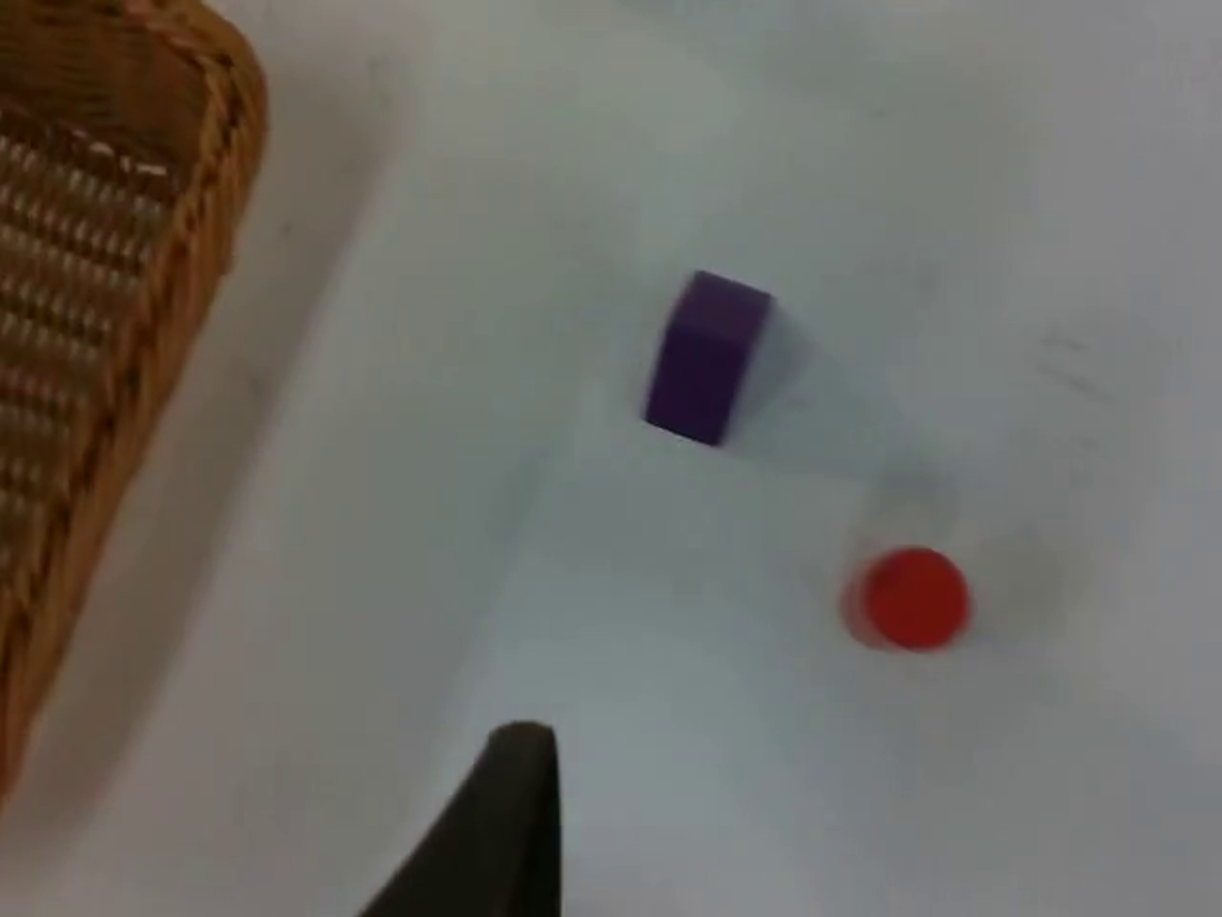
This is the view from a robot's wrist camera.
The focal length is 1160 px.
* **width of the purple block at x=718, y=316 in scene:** 28 mm
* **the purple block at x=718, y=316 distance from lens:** 384 mm
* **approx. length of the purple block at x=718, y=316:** 55 mm
